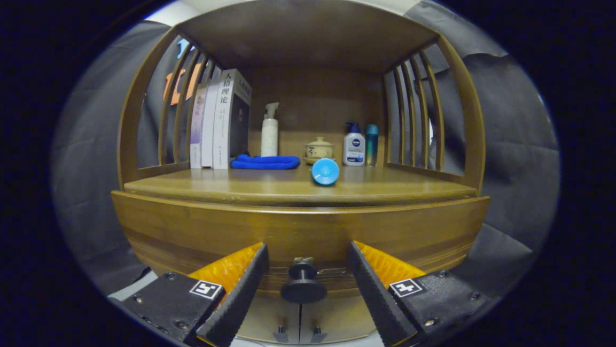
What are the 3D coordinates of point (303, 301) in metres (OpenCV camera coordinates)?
(-0.004, 0.109, 0.093)

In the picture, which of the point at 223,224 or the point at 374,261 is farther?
the point at 223,224

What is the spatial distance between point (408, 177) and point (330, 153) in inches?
8.24

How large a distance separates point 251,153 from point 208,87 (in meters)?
0.26

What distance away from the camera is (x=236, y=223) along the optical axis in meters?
0.13

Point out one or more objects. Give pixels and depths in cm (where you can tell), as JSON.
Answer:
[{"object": "countertop stand books", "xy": [219, 122], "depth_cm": 31.7}, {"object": "white lotion bottle", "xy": [353, 145], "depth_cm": 45.9}, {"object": "dark round knob", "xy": [303, 283]}, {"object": "folded blue cloth", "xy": [265, 162], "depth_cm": 35.2}, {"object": "white pump bottle", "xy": [270, 131], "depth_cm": 43.6}, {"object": "small lidded ceramic pot", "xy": [319, 149], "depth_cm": 41.9}]

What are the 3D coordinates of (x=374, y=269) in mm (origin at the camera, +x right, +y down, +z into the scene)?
(44, 72, 90)

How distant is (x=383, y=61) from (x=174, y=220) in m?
0.62

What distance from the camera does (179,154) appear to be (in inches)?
11.67

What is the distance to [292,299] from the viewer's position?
92 millimetres

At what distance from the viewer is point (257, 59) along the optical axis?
0.39m

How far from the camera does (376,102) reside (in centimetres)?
48.2

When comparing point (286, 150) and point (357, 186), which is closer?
point (357, 186)

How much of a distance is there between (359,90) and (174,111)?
522 millimetres

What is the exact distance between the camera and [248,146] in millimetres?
485

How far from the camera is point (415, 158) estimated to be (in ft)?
1.15

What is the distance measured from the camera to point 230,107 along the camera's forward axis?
317mm

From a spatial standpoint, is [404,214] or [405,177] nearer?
[404,214]
